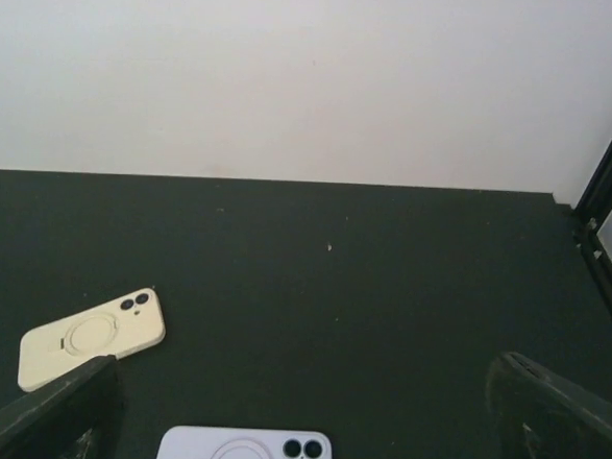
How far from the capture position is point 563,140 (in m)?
0.54

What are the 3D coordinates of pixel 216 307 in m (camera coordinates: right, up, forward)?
(-0.105, -0.091, 0.473)

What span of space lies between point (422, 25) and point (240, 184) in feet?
1.11

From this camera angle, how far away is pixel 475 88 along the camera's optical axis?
51.0 centimetres

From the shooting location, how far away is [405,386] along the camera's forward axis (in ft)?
1.29

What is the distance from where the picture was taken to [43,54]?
55.9 centimetres

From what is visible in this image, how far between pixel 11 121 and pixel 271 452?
0.65m

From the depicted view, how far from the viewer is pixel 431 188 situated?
2.021 ft

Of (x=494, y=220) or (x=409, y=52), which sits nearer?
(x=409, y=52)

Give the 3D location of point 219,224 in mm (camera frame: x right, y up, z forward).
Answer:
(-123, 7, 578)

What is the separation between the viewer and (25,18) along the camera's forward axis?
527 millimetres

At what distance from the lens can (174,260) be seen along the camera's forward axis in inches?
20.90

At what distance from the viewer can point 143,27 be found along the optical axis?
0.51 m

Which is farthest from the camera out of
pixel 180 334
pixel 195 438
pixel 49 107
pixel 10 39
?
pixel 49 107

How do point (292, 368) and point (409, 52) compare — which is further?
point (409, 52)

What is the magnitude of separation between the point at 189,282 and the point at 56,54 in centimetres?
37.3

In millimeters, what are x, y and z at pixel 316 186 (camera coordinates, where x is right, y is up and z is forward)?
(16, 67, 634)

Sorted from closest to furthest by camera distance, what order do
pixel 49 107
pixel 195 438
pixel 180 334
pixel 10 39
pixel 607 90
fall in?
pixel 195 438
pixel 180 334
pixel 607 90
pixel 10 39
pixel 49 107

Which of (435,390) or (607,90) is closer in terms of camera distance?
(435,390)

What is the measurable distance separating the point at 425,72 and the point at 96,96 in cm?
46.6

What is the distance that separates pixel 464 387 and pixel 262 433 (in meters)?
0.20

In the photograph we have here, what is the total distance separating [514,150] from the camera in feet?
1.84

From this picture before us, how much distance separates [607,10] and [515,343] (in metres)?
0.36
